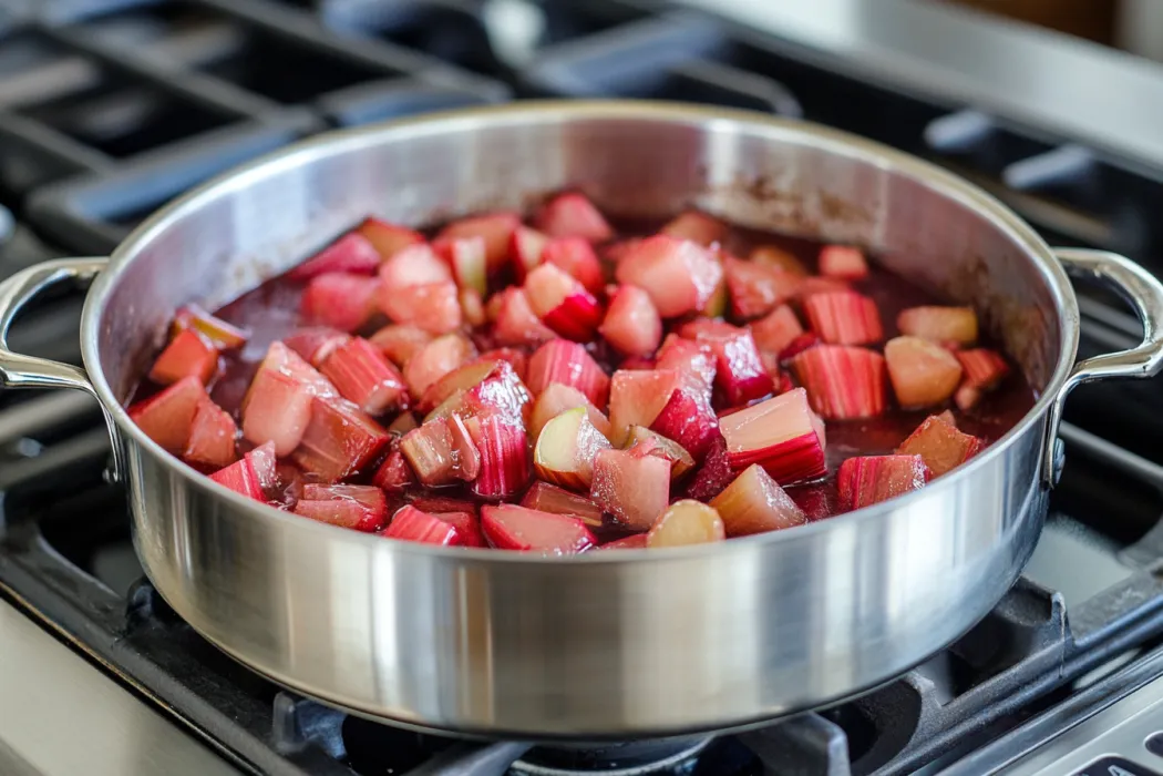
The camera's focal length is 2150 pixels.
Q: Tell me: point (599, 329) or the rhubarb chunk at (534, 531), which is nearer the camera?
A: The rhubarb chunk at (534, 531)
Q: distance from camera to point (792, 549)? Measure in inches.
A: 21.0 inches
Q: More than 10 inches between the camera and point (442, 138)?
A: Yes
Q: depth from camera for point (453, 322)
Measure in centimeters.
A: 75.1 centimeters
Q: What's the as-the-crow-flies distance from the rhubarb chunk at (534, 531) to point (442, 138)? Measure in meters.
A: 0.244 meters
